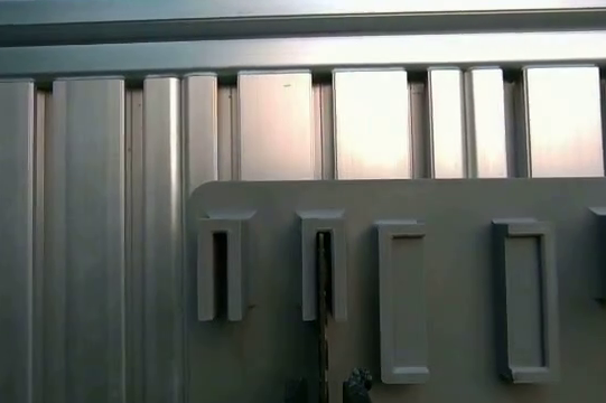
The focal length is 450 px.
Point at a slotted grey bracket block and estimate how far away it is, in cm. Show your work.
Location: (400, 237)
Endpoints: (400, 220), (404, 382)
Apparent span = sqrt((404 - 400)**2 + (382 - 220)**2) = 162 px
Real span ~ 6.0 cm
Depth = focal length * real span / apparent span = 450 * 6.0 / 162 = 16.7 cm
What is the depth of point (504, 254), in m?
0.167
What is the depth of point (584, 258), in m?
0.175
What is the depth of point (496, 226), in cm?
17.2
